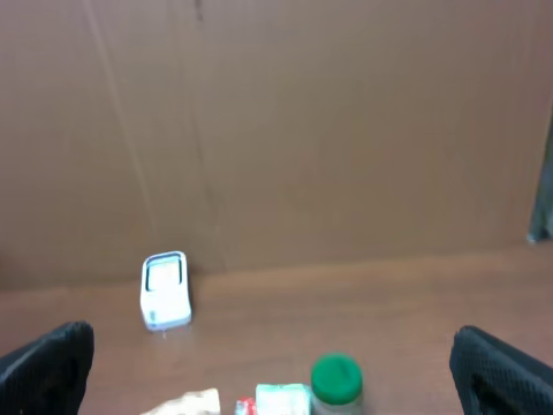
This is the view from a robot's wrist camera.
Query: What's the fingertip-to-target distance if the target is the green-lidded jar?
A) 23 centimetres B) 43 centimetres
Result: B) 43 centimetres
